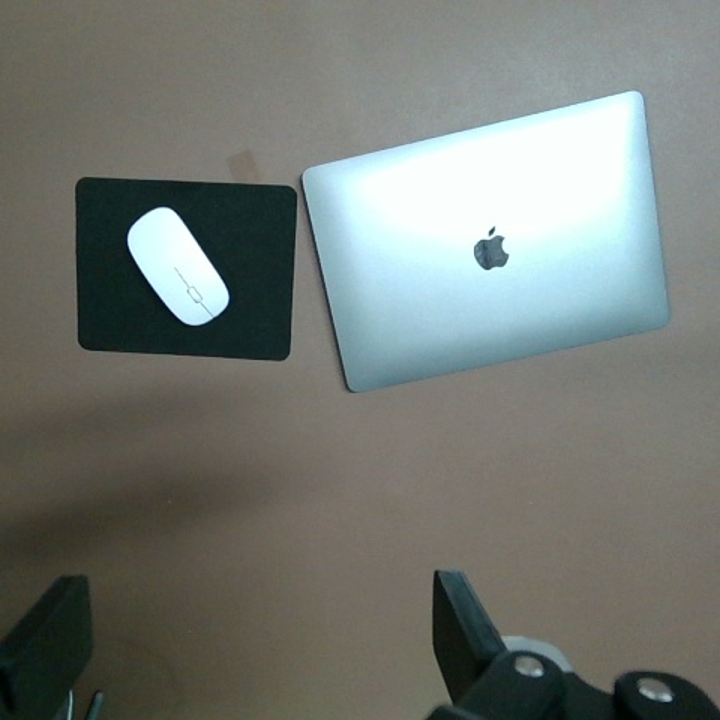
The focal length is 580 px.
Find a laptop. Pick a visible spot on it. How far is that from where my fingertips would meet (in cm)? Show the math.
Where the fingertips would meet: at (265, 586), depth: about 16.4 cm
Laptop: at (495, 243), depth: about 52.4 cm
Ahead = object depth - fingertip depth = 52.4 - 16.4 = 36.0 cm
Right of the fingertips: about 18.6 cm
Down from the fingertips: about -17.3 cm
Total distance = sqrt(ahead^2 + right^2 + down^2) = sqrt(36.0^2 + 18.6^2 + (-17.3)^2) = 44.1 cm
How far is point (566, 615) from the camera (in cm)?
59.4
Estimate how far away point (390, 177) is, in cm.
51.8
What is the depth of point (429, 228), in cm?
52.4
